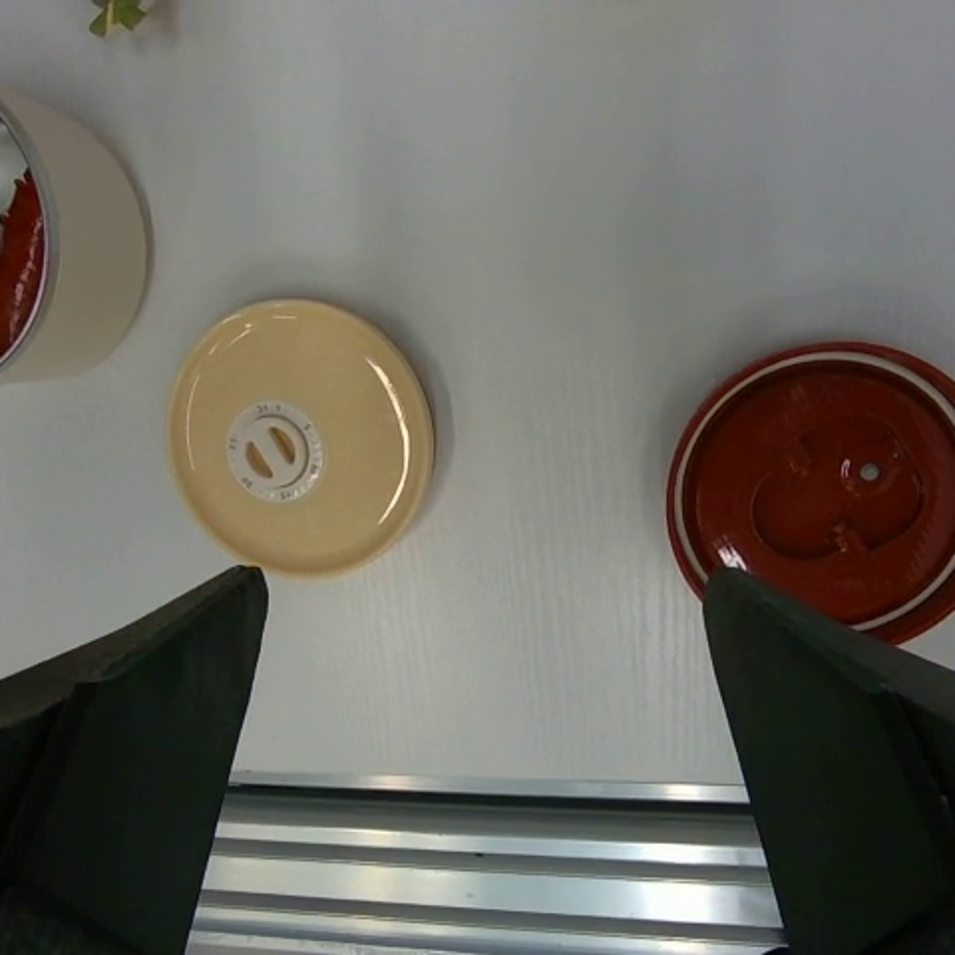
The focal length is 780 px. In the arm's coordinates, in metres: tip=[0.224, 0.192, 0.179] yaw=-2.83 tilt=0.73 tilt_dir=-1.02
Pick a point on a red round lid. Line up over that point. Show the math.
Red round lid: at (838, 472)
Spot straight below the gripper: (576, 467)
Offset right in the picture ~ 0.098 m
Offset up in the picture ~ 0.000 m
Picture right, in the arm's axes = (cos(yaw), sin(yaw)) = (cos(-2.83), sin(-2.83)) = (-0.952, -0.307)
Picture up, in the arm's axes = (-sin(yaw), cos(yaw)) = (0.307, -0.952)
Move = offset right * picture right + offset up * picture up = 0.098 * (-0.952, -0.307) + 0.000 * (0.307, -0.952) = (-0.093, -0.030) m
New position = tip + move = (0.224, 0.192) + (-0.093, -0.030) = (0.131, 0.162) m
Length of the move = sqrt((-0.093)**2 + (-0.030)**2) = 0.098 m
Already lined up (within 0.02 m)? 0.098 >= 0.02, so no
